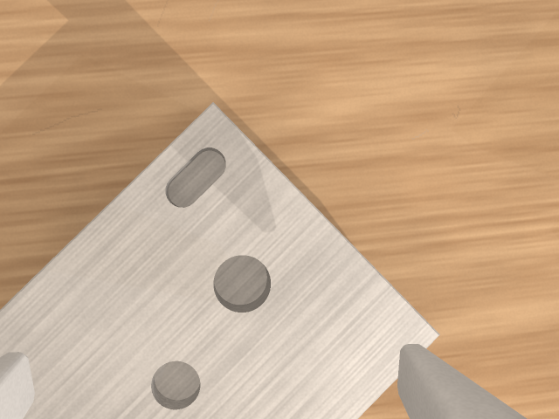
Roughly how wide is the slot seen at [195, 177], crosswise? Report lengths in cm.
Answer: about 1 centimeter
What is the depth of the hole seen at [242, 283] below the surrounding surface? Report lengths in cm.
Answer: about 1 centimeter
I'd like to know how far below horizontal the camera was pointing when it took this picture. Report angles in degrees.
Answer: about 82°
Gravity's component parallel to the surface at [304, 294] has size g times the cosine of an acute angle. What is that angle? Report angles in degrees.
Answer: about 90°
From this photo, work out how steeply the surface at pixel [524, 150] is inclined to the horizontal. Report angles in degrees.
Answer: about 0°
